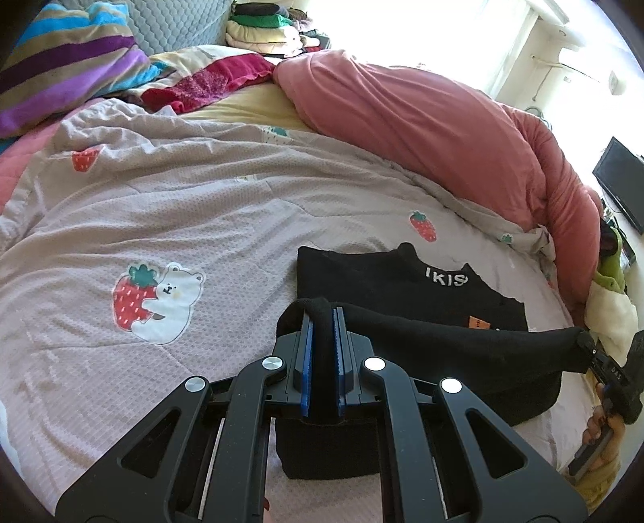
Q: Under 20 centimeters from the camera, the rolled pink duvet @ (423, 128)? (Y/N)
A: N.
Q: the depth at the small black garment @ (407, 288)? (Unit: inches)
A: 11.7 inches.
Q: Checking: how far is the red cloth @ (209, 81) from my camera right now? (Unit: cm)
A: 51.1 centimeters.
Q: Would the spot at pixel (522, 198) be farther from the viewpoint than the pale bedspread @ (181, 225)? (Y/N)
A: Y.
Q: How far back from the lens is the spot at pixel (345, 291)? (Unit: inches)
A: 9.9 inches.
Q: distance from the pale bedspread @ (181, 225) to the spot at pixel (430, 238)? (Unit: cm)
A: 38.3 centimeters.
